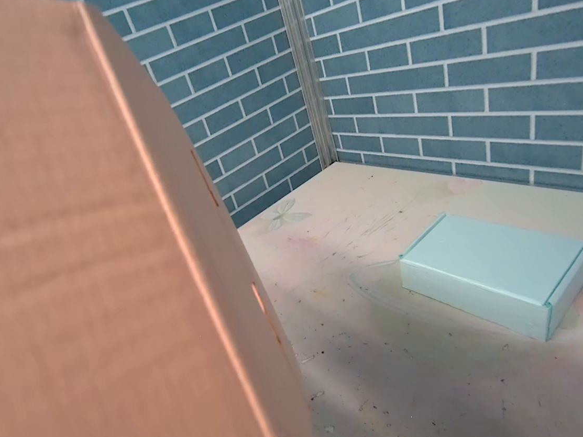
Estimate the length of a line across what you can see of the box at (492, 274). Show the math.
Physical span: about 10.9 cm
Edges: (484, 318), (503, 225)
Apparent span = sqrt((503 - 484)^2 + (318 - 225)^2) = 95 px
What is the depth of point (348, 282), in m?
0.493
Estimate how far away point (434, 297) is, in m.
0.416
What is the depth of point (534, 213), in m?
0.477
